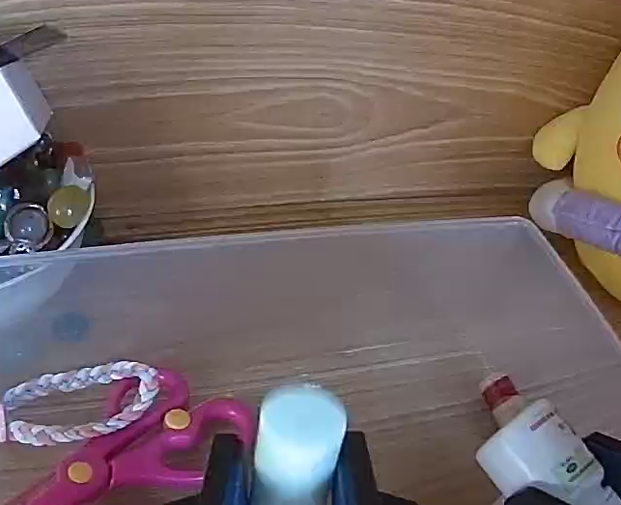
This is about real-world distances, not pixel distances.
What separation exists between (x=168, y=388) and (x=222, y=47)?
168mm

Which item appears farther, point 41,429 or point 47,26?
point 47,26

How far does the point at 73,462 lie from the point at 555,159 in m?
0.329

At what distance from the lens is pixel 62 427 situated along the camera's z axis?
0.199 m

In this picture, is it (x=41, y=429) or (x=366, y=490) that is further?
(x=41, y=429)

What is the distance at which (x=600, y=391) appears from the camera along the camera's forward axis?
0.682 feet

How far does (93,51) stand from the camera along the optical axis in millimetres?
263

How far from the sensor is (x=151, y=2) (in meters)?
0.257

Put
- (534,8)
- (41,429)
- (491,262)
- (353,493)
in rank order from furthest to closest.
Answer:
(534,8), (491,262), (41,429), (353,493)

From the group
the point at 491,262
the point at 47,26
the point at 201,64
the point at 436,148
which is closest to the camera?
the point at 47,26

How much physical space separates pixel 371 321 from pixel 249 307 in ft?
0.194

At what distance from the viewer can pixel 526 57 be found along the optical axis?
33.8 centimetres

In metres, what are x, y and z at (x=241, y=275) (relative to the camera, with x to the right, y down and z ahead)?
(-0.025, 0.008, 0.220)

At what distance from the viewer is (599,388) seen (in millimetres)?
209

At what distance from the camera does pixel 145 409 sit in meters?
0.210

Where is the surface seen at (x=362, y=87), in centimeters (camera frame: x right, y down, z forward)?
(2.9, -9.3, 32.3)

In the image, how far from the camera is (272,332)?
249 millimetres

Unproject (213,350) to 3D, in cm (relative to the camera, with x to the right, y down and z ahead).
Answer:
(-4.1, 4.1, 24.7)

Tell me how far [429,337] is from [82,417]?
165 mm

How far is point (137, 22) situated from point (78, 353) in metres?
0.156

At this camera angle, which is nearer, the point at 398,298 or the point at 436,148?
the point at 398,298

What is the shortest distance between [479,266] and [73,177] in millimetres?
184

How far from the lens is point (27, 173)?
0.788 ft
